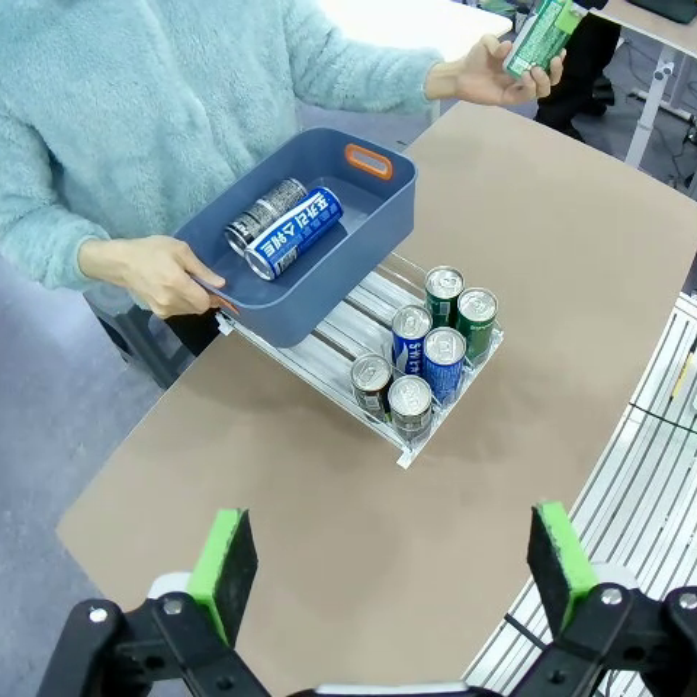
(1) If the dark can seen at (411, 325) tows the blue can seen at (305, 224) behind it, which way is the pair heading in the image, right or left?
Solution: Right.
(2) With the photo rotated by one half turn, is the dark can seen at (411, 325) to the left or right of the blue can seen at (305, 224)?
Solution: Left.
(3) Which would hide a larger part of the camera image when carried close to the lens, the blue can seen at (305, 224) or the blue bin seen at (372, 180)?
Solution: The blue bin.
